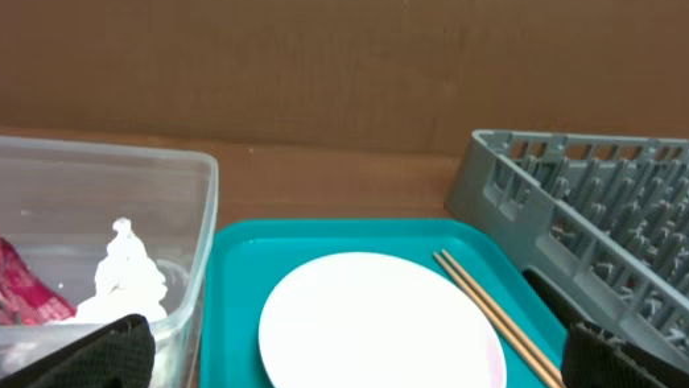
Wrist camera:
Please tell me the depth of point [661, 81] as seen from the camera.
Approximately 699 millimeters.
Compare the depth of point [656, 151] and point [466, 165]. Which is farther?
Point [656, 151].
Which object has the greater depth, point [25, 346] or point [589, 296]?
Point [589, 296].
I need the actual distance from point [69, 199] to point [196, 214], not the on-screen one.
Approximately 98 millimeters.
Estimate the distance that separates point [25, 346] and point [589, 296].
Approximately 387 millimeters.
how far away is point [69, 199] from the camera in this shot
Approximately 349 millimeters.
Let me know the depth of point [196, 214].
Approximately 366 millimeters.
